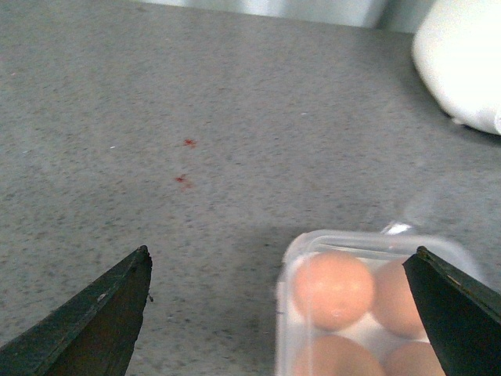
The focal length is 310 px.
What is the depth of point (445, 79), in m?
0.325
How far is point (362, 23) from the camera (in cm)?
48.2
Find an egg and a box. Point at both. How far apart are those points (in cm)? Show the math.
Egg: pixel (333, 283), depth ≈ 15.1 cm
Box: pixel (364, 334), depth ≈ 15.5 cm
Gap across the image ≈ 3.1 cm
Depth gap = 15.5 - 15.1 = 0.4 cm
Distance = √(gap across the image² + depth gap²) = √(3.1² + 0.4²) = 3.1 cm
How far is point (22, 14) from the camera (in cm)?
39.0
